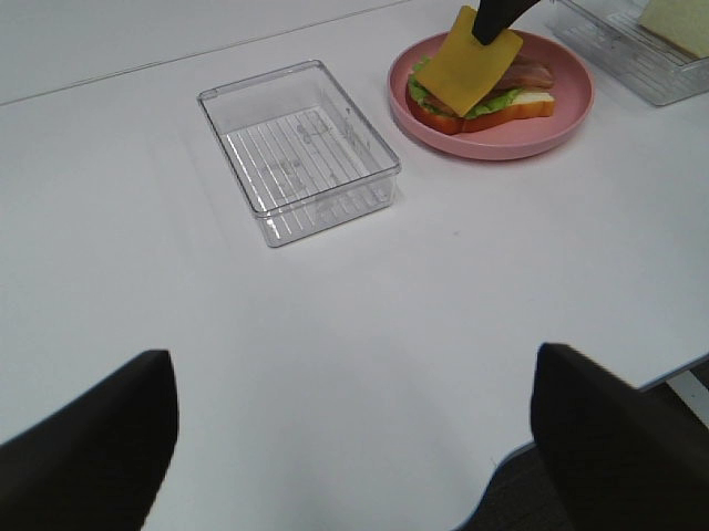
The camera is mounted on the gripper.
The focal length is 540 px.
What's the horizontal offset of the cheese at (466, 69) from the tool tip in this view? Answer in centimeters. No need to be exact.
right 11 cm
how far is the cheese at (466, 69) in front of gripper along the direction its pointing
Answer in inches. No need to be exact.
17 in
